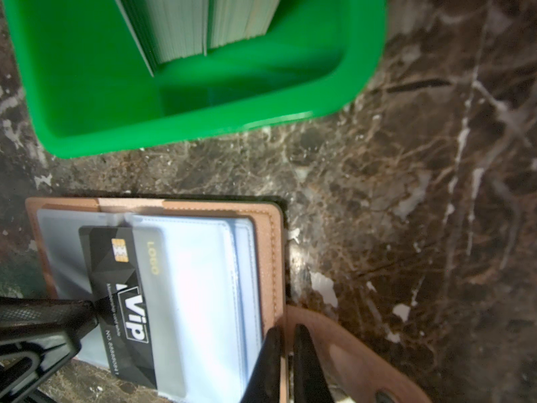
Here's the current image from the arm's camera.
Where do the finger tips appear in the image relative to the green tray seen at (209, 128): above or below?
below
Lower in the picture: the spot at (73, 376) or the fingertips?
the spot at (73, 376)
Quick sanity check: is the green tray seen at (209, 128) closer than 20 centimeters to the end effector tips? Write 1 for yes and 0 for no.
1
